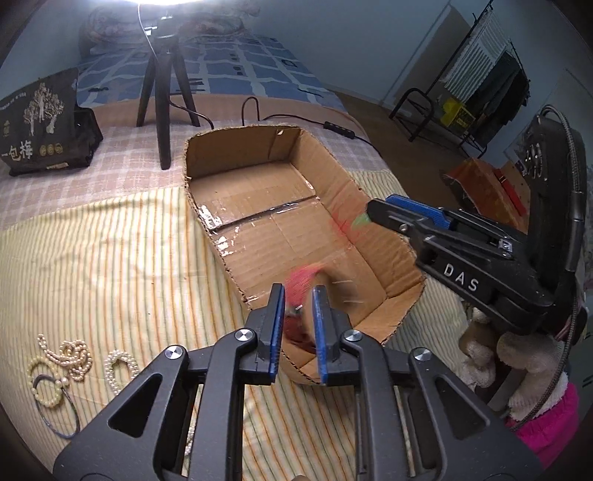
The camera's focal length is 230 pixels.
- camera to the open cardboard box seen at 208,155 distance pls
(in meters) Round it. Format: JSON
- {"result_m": 0.24}
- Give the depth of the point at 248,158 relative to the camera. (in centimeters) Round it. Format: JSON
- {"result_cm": 28}
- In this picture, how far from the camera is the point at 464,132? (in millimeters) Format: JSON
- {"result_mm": 1640}
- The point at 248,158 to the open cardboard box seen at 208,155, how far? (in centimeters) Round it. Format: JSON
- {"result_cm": 6}
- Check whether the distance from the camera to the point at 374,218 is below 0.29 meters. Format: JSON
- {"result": true}
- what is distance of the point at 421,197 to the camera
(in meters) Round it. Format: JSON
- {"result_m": 1.13}
